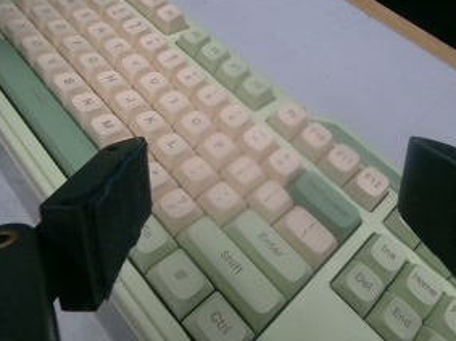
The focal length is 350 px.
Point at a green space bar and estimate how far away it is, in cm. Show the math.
Location: (63, 140)
Edge pixels: (19, 112), (48, 89)
Size in pixels = √((48 − 19)² + (112 − 89)²) = 37 px
True size ≈ 1.8 cm
Depth = focal length × true size / size in pixels = 350 × 1.8 / 37 = 17.0 cm
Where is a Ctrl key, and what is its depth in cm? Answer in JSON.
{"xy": [213, 322], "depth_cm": 12.8}
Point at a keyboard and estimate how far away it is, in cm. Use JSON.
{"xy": [279, 256], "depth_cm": 14.9}
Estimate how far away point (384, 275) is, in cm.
15.4
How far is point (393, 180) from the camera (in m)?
0.192
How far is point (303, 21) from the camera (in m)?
0.357
